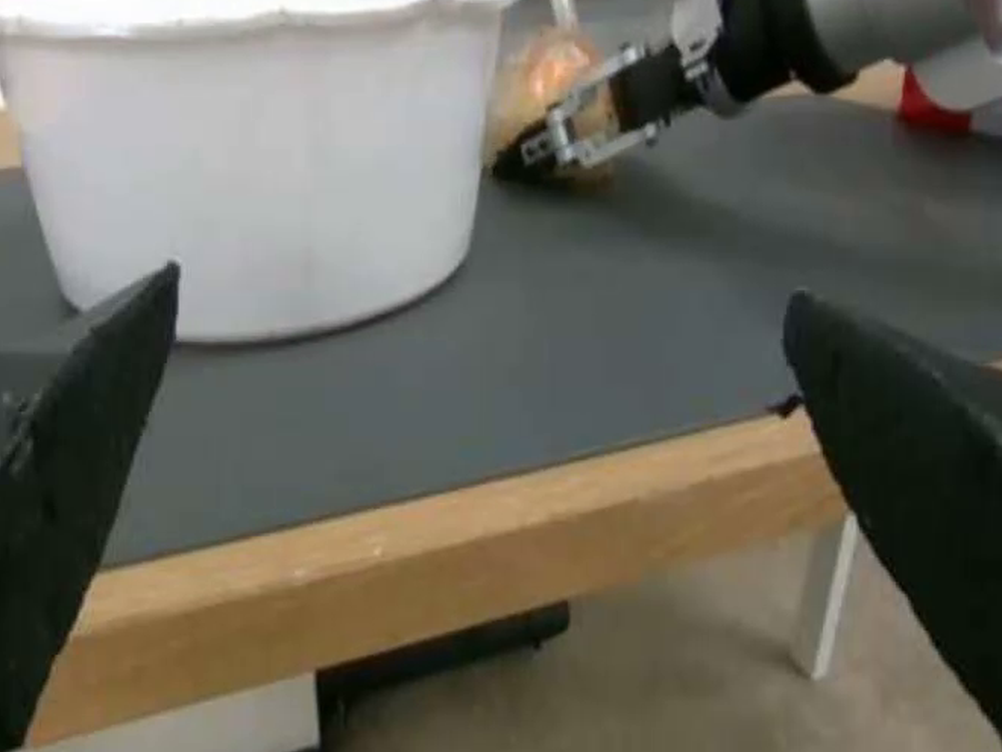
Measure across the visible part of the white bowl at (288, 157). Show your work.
Actual size ≈ 18.0 cm
Endpoints: (26, 169), (480, 150)
Apparent size = √((480 − 26)² + (169 − 150)²) = 454 px
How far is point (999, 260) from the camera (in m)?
0.359
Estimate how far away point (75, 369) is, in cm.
9.5
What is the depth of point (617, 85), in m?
0.400
